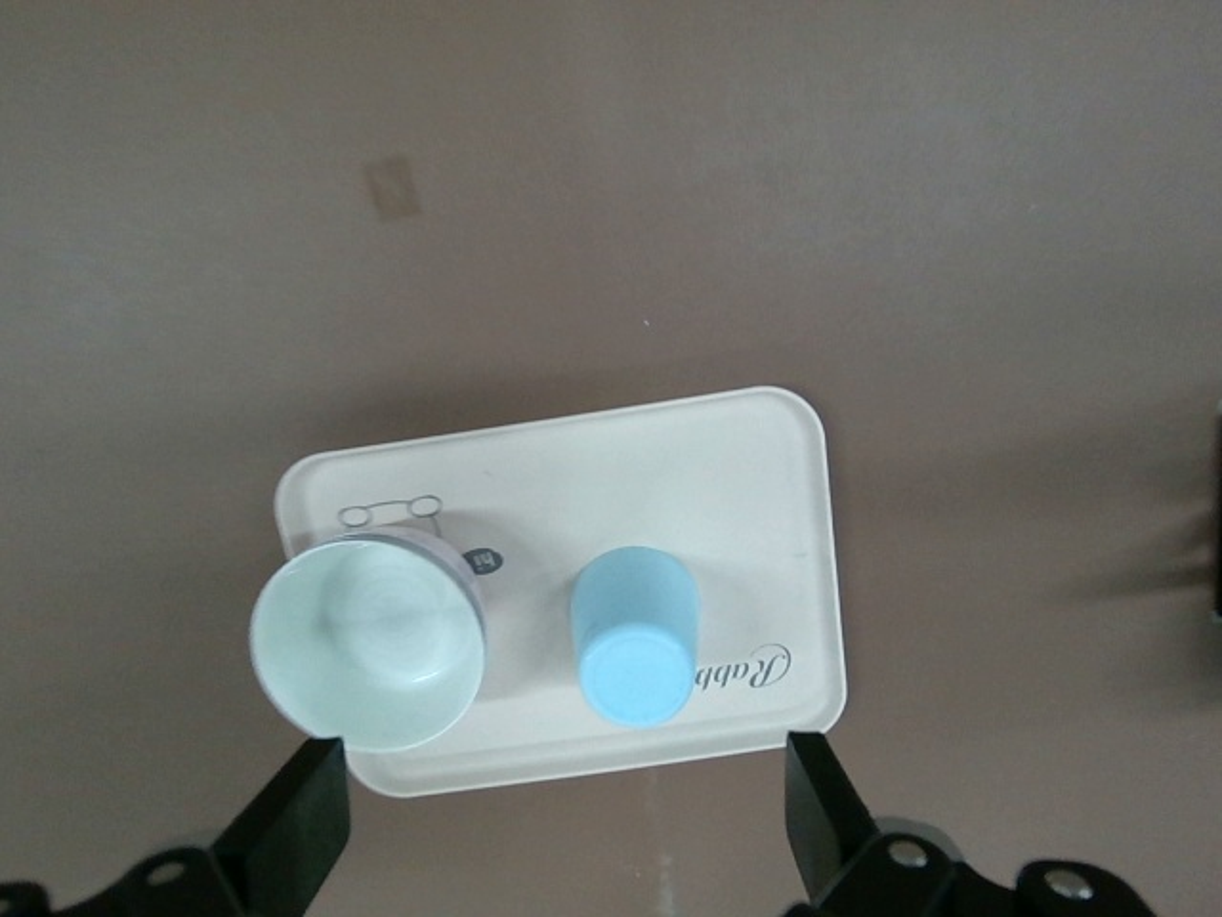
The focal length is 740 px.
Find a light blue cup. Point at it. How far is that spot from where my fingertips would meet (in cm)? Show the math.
Where the fingertips would meet: at (570, 746), depth ≈ 16.4 cm
Light blue cup: at (634, 616), depth ≈ 35.5 cm
Ahead = object depth − fingertip depth = 35.5 − 16.4 = 19.1 cm
Right of the fingertips ≈ 1.9 cm
Down from the fingertips ≈ 0.9 cm
Total distance = √(ahead² + right² + down²) = √(19.1² + 1.9² + 0.9²) = 19.2 cm
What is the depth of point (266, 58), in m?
0.364
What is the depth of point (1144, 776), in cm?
46.2
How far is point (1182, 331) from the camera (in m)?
0.396
